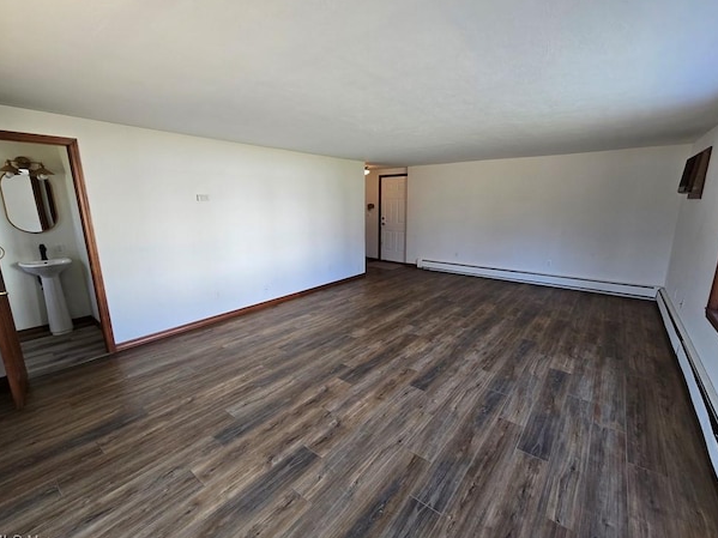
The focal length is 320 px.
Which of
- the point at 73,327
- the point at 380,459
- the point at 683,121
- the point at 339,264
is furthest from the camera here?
the point at 339,264

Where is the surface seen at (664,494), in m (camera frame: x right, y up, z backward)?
(1.64, -1.20, -1.64)

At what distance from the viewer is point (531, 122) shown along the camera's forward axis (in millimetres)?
3020

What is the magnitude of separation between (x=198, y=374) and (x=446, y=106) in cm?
316

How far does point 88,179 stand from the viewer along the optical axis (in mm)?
3045

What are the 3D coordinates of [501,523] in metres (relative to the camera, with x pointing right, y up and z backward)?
(0.70, -1.24, -1.52)

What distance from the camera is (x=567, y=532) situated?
146 centimetres

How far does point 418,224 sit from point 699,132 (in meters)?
4.47

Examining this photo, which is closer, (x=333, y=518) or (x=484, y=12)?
(x=484, y=12)

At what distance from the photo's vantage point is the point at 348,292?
17.9ft

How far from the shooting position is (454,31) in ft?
4.68

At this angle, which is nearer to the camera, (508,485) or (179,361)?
(508,485)

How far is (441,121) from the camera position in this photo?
3010mm

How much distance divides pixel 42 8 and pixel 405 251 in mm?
6733

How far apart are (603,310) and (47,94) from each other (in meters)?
6.22

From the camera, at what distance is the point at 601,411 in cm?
229

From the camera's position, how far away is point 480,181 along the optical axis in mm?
6136

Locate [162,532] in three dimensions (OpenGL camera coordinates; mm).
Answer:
(-930, -1253, -1535)

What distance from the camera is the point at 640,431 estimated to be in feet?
6.83

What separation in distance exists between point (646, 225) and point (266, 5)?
583 centimetres

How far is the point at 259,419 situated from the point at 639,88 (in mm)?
3469

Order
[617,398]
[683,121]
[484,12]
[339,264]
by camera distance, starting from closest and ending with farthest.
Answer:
[484,12] < [617,398] < [683,121] < [339,264]

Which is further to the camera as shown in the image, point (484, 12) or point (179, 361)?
point (179, 361)
